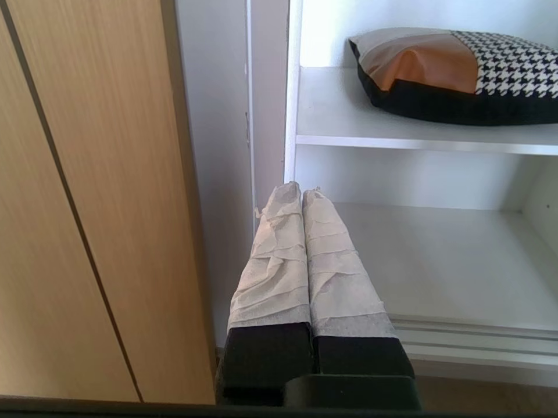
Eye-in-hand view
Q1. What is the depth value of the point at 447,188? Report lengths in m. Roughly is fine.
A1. Around 1.21 metres

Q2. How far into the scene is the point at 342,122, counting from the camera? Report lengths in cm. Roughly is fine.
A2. Around 71 centimetres

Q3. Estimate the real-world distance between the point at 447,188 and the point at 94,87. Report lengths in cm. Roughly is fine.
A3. Around 110 centimetres

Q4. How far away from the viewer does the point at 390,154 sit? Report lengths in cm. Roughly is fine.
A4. Around 116 centimetres

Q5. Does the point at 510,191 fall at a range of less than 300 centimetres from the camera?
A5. Yes

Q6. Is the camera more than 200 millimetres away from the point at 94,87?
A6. Yes

